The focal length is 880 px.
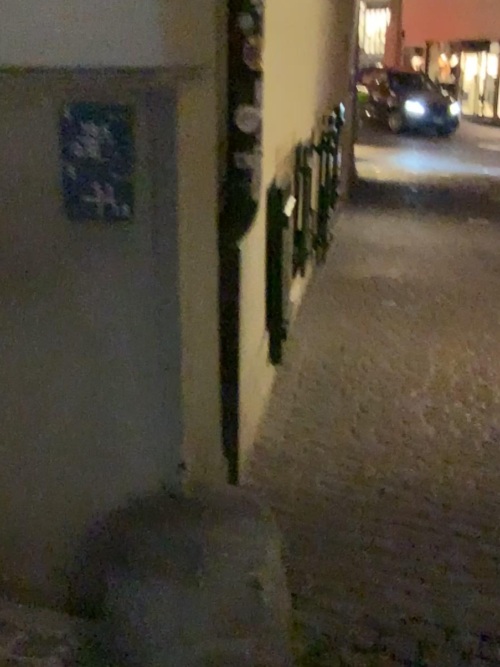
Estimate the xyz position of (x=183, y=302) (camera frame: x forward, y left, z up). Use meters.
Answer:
(2.16, 0.16, 0.07)

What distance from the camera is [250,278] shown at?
3.63m

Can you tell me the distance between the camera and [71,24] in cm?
174

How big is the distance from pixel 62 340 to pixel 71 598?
63 cm

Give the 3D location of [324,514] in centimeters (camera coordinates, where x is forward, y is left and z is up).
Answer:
(291, -25, -60)

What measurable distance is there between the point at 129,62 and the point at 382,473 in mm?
1970

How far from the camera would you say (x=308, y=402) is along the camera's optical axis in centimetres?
394

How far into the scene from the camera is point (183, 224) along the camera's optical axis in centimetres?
212

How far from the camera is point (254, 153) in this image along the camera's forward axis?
2.65 metres

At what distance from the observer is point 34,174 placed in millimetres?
1800

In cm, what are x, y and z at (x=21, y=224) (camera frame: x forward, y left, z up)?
(184, 48, 23)

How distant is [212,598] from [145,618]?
0.15 meters

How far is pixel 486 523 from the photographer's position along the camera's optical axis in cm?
290

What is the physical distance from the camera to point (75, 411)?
77.3 inches

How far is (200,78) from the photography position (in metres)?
2.17

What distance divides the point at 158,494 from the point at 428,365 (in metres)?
2.78
